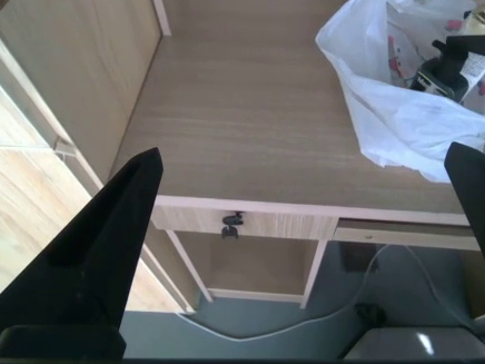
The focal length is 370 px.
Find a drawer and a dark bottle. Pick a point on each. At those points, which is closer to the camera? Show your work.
Drawer: pixel (177, 218), depth ≈ 54.3 cm
Dark bottle: pixel (439, 79), depth ≈ 45.1 cm
Depths: 45.1 < 54.3
Closer to the camera: dark bottle
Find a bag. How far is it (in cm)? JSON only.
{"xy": [403, 12], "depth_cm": 59.0}
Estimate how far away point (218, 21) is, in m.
0.672
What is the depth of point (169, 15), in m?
0.628
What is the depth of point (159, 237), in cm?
67.7
